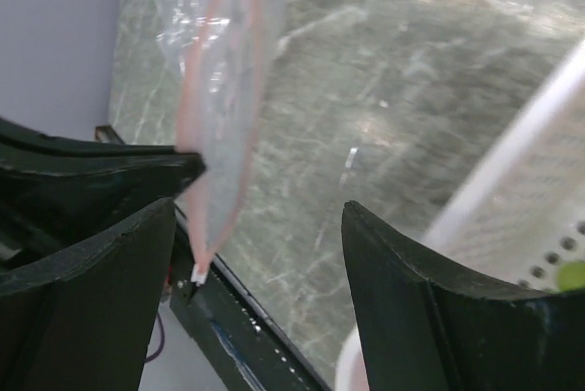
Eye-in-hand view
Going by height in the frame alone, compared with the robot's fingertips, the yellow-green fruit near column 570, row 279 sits lower.
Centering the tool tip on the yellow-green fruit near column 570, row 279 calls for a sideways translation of 15.1 cm right.
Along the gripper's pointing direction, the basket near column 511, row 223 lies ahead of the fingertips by 2.4 cm.
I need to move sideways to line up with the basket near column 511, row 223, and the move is 13.0 cm right.
